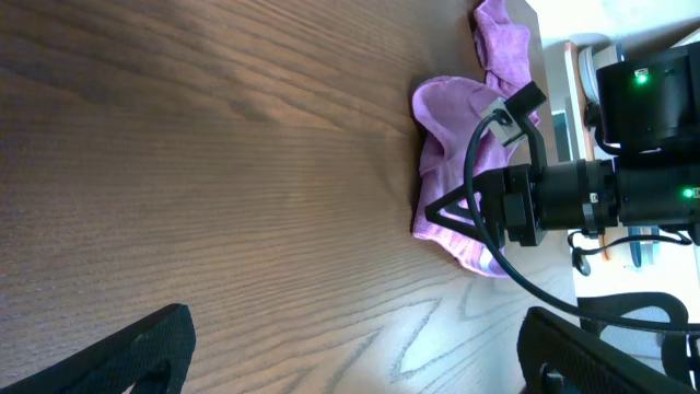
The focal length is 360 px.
**Question:** How far is the spot at <354, 195> from me, looking through this camera? Tell me briefly.
**Answer:** It's 31.2 centimeters away.

**Question:** Quick one: the spot at <102, 281> or the spot at <318, 101>, which is farther out from the camera? Tell me briefly.
**Answer:** I think the spot at <318, 101>.

**Question:** The spot at <97, 315> and the spot at <190, 377>: which of them is farther from the lens? Tell me briefly.
**Answer:** The spot at <190, 377> is the farther one.

**Question:** Let me know the depth of the spot at <286, 211>. Tell me briefly.
**Answer:** Somewhere near 25.7 centimeters.

**Question:** Depth of the spot at <380, 77> from the viewer? Tell me briefly.
**Answer:** Its depth is about 35.9 centimeters.

**Question:** Give an estimate of the distance between the spot at <190, 377> and the spot at <286, 211>. Tell me briefly.
**Answer:** Somewhere around 11.6 centimeters.

